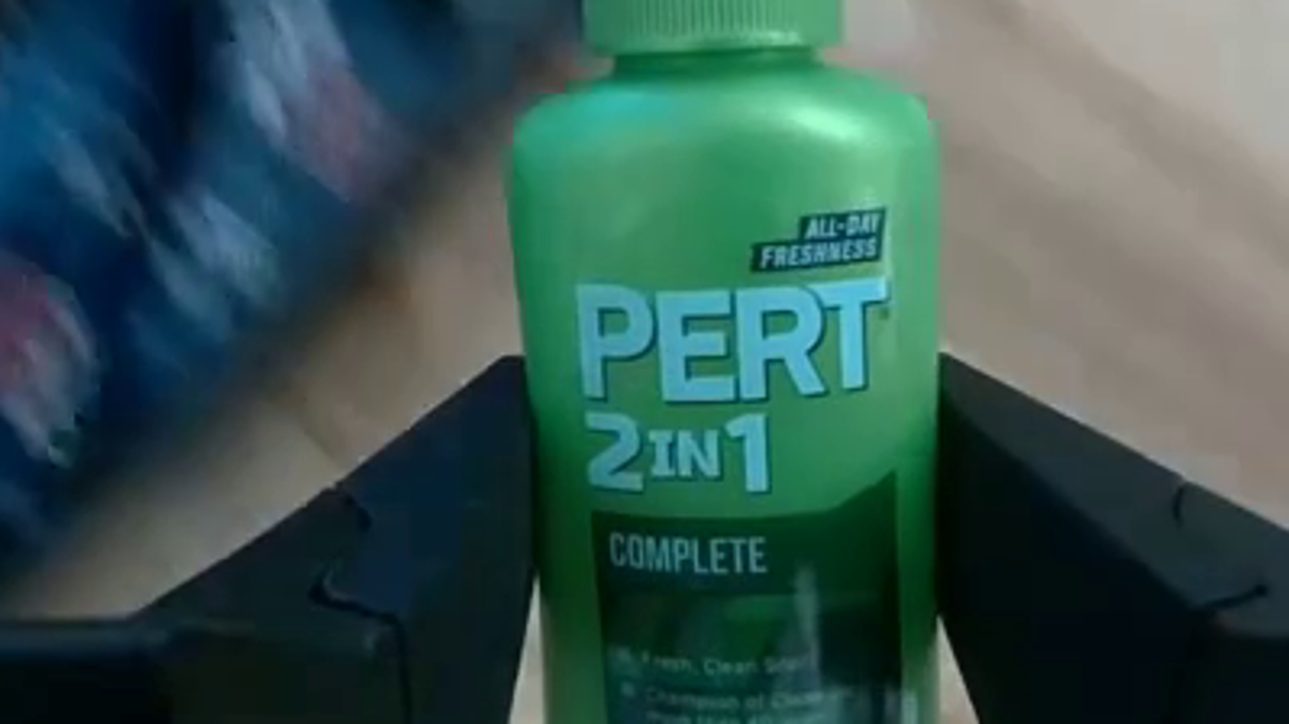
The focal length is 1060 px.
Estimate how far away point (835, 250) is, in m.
0.083
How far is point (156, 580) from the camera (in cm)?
21.3
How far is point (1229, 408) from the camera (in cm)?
16.5
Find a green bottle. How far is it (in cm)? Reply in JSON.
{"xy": [728, 172], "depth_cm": 8.2}
